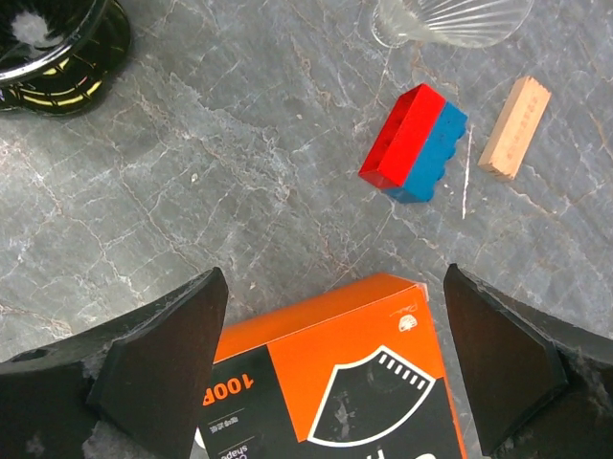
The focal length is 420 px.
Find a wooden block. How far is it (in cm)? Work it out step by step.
Pixel: (519, 117)
Edge pixels: (494, 175), (536, 81)
Span in pixels = sqrt((536 - 494)**2 + (175 - 81)**2) = 103 px
Actual span ~ 7.7 cm
Distance = focal length * actual span / span in pixels = 420 * 7.7 / 103 = 31.4 cm
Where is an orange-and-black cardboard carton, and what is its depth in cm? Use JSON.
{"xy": [328, 389], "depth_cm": 21.3}
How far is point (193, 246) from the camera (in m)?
0.242
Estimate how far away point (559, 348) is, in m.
0.077
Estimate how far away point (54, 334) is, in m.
0.221
